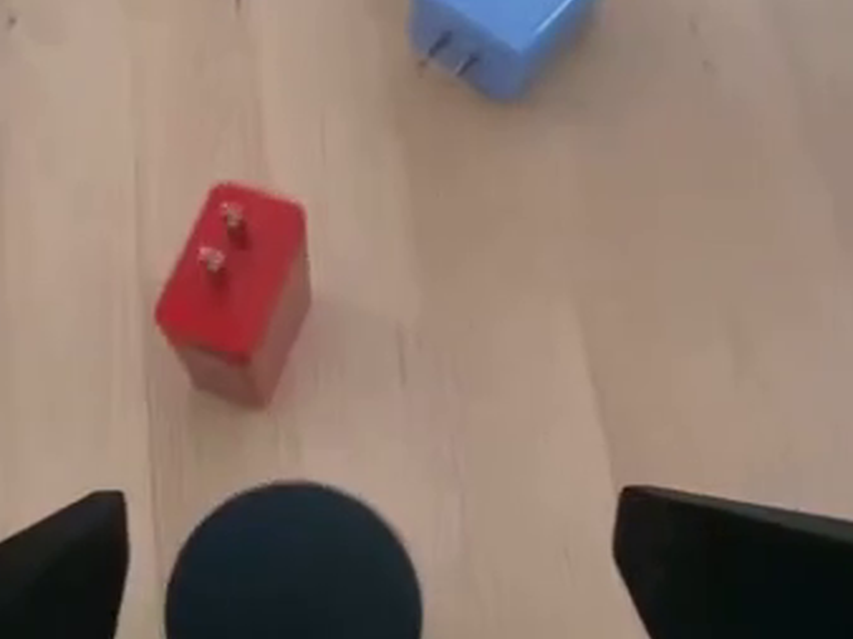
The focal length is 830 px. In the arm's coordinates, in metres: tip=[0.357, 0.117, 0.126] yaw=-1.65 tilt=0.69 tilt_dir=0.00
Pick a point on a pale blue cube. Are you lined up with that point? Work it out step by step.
Pale blue cube: pixel (511, 11)
Going straight down, the gripper lands at: (382, 566)
Error right in the picture ≈ 0.049 m
Error up in the picture ≈ 0.187 m
Picture right, in the arm's axes = (cos(yaw), sin(yaw)) = (cos(-1.65), sin(-1.65)) = (-0.079, -0.997)
Picture up, in the arm's axes = (-sin(yaw), cos(yaw)) = (0.997, -0.079)
Move = error right * picture right + error up * picture up = 0.049 * (-0.079, -0.997) + 0.187 * (0.997, -0.079) = (0.183, -0.064) m
Goal = tip + move = (0.357, 0.117) + (0.183, -0.064) = (0.540, 0.053) m
Distance to move = sqrt(0.183^2 + (-0.064)^2) = 0.194 m
Lined up (within 0.02 m)? 0.194 >= 0.02, so no
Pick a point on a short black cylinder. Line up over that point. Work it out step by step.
Short black cylinder: pixel (291, 609)
Going straight down, the gripper lands at: (382, 566)
Error right in the picture ≈ -0.016 m
Error up in the picture ≈ -0.007 m
Picture right, in the arm's axes = (cos(yaw), sin(yaw)) = (cos(-1.65), sin(-1.65)) = (-0.079, -0.997)
Picture up, in the arm's axes = (-sin(yaw), cos(yaw)) = (0.997, -0.079)
Move = error right * picture right + error up * picture up = -0.016 * (-0.079, -0.997) + (-0.007) * (0.997, -0.079) = (-0.006, 0.017) m
Goal = tip + move = (0.357, 0.117) + (-0.006, 0.017) = (0.351, 0.134) m
Distance to move = sqrt((-0.006)^2 + 0.017^2) = 0.018 m
Already lined up (within 0.02 m)? 0.018 < 0.02, so yes
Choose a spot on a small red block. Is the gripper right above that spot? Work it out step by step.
Small red block: pixel (235, 294)
Going straight down, the gripper lands at: (382, 566)
Error right in the picture ≈ -0.035 m
Error up in the picture ≈ 0.075 m
Picture right, in the arm's axes = (cos(yaw), sin(yaw)) = (cos(-1.65), sin(-1.65)) = (-0.079, -0.997)
Picture up, in the arm's axes = (-sin(yaw), cos(yaw)) = (0.997, -0.079)
Move = error right * picture right + error up * picture up = -0.035 * (-0.079, -0.997) + 0.075 * (0.997, -0.079) = (0.078, 0.029) m
Goal = tip + move = (0.357, 0.117) + (0.078, 0.029) = (0.435, 0.146) m
Distance to move = sqrt(0.078^2 + 0.029^2) = 0.083 m
Lined up (within 0.02 m)? 0.083 >= 0.02, so no
